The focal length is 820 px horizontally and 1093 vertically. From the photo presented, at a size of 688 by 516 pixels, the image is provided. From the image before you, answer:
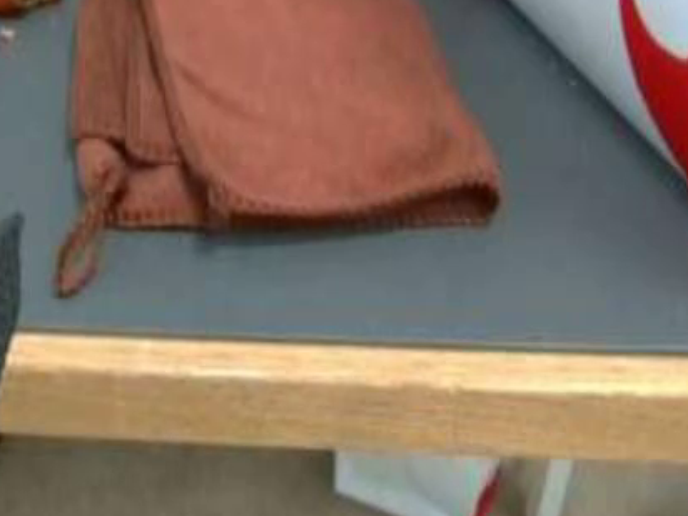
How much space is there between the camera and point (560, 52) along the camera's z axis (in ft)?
1.258

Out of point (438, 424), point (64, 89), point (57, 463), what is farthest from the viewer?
point (57, 463)

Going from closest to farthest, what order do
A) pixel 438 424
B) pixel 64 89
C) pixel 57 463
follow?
pixel 438 424 → pixel 64 89 → pixel 57 463

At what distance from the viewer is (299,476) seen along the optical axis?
1.171m

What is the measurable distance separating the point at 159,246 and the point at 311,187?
54mm

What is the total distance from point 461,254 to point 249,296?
0.073 meters

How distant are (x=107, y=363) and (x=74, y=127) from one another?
0.095 metres

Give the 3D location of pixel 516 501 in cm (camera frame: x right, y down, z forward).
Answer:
(23.4, 25.0, 115.1)

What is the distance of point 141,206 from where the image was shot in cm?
27.8

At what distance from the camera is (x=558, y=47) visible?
379mm

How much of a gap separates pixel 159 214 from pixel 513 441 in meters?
0.128

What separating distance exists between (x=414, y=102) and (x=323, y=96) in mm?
36

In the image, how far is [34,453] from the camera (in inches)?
46.96

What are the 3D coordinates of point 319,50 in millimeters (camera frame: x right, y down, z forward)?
(-11, -67, 346)

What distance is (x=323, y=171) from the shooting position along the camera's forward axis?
0.288 metres

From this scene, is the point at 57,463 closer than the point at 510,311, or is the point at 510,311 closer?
the point at 510,311

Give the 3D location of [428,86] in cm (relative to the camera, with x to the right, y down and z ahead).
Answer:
(3.3, -5.2, 32.8)

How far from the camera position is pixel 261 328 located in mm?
246

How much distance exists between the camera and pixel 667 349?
25.2cm

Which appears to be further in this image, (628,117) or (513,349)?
(628,117)

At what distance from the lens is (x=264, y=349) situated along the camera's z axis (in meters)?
0.242

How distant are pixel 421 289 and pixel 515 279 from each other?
0.031m

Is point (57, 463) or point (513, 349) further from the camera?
point (57, 463)
